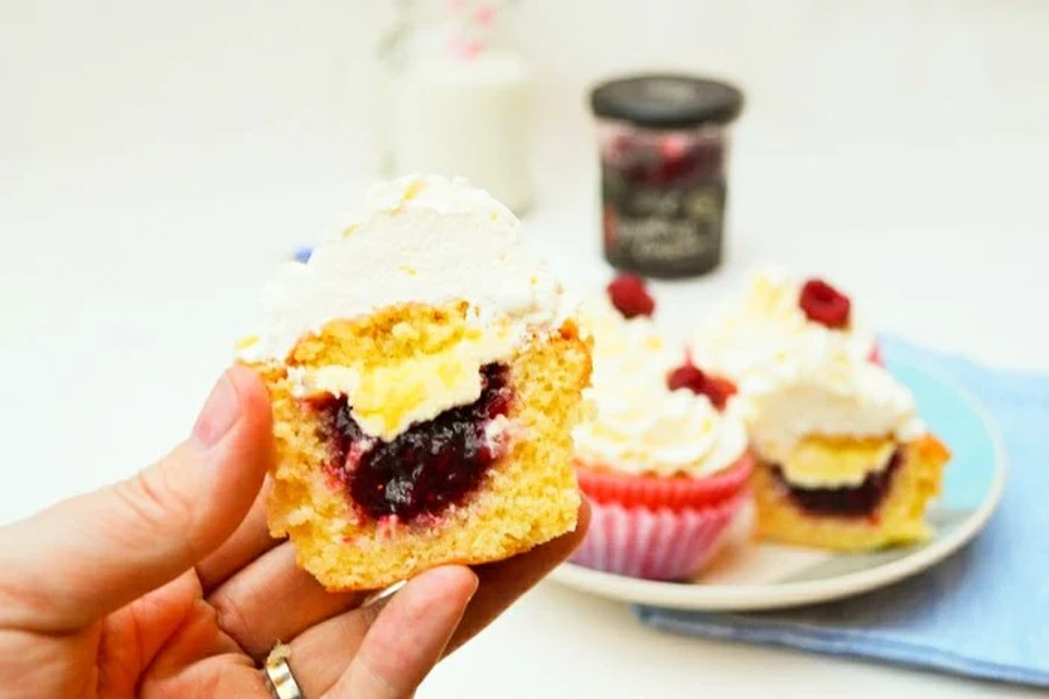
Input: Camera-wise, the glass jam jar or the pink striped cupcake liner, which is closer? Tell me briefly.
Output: The pink striped cupcake liner, I think.
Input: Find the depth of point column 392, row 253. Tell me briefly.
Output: 515 mm from the camera.
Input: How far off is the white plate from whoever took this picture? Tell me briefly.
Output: Depth: 681 mm.
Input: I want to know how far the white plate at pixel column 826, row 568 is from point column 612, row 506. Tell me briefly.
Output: Somewhere around 90 mm.
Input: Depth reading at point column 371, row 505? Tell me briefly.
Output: I'd say 523 mm.
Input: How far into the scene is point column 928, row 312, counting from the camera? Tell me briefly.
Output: Somewhere near 909 mm.
